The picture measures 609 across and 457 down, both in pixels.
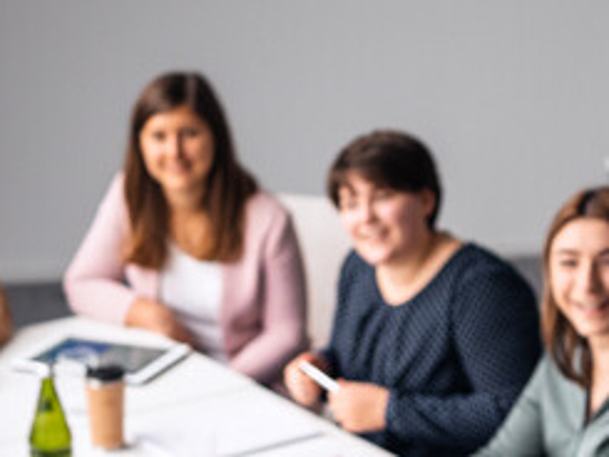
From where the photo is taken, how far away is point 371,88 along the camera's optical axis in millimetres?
7247

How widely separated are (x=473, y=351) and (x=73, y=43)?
3906 millimetres

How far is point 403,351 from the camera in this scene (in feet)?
11.6

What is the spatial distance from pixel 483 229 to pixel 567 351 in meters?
4.62

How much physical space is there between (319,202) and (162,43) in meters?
2.81

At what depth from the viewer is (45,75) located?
6928 mm

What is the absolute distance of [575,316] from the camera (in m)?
2.81

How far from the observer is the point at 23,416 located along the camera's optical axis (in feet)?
11.3

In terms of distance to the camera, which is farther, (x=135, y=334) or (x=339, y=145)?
(x=339, y=145)

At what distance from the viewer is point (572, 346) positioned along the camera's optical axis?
2.90 metres

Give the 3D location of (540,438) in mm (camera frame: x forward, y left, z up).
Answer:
(3024, -453, -403)

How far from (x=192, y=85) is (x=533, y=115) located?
3.73 metres

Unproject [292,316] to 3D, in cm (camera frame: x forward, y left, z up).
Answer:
(410, 3, -23)

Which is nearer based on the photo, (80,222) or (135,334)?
(135,334)

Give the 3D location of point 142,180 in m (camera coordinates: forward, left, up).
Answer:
(4.12, 0.42, 0.12)

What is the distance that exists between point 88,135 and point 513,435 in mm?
4285

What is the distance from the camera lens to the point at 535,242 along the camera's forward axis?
7.54 m

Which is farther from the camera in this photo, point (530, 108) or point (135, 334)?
point (530, 108)

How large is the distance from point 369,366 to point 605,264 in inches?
39.3

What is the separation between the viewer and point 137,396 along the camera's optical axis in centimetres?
355

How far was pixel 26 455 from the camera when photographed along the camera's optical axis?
10.5ft
